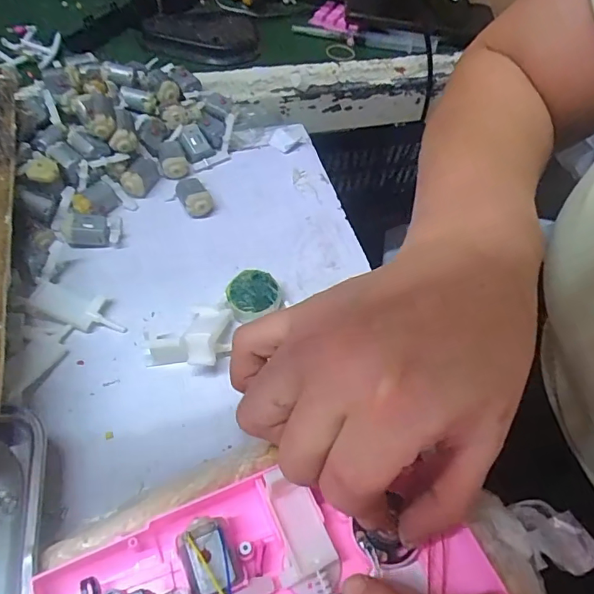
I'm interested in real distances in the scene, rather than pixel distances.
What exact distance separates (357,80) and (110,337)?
0.329 metres

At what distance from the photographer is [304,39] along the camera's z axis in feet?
1.687

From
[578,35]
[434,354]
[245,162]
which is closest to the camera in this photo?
[434,354]

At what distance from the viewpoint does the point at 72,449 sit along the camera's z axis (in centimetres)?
24.9

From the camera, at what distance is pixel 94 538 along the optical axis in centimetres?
19.5

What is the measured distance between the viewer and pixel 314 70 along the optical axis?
45.6cm

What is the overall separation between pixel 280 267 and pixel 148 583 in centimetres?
20.0

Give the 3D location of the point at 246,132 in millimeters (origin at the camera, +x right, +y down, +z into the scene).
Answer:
(-43, -139, 412)

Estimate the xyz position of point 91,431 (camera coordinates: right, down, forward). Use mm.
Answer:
(-108, 71, 256)

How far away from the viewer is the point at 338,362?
0.536ft

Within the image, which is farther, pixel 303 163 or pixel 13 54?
pixel 13 54

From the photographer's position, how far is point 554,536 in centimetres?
20.6

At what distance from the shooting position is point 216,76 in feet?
1.433

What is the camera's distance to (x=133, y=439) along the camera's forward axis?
0.257 meters

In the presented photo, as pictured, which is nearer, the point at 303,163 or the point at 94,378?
the point at 94,378

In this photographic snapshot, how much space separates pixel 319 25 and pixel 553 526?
519 millimetres

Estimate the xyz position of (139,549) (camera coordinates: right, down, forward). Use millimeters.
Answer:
(-63, 101, 196)

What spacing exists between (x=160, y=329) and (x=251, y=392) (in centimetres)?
12.9

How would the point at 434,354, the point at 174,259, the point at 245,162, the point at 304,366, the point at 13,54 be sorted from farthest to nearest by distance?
the point at 13,54
the point at 245,162
the point at 174,259
the point at 304,366
the point at 434,354

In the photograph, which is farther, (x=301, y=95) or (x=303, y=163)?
(x=301, y=95)

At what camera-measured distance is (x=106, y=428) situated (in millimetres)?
258

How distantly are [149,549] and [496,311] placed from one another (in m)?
0.163

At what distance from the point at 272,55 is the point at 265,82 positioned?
71mm
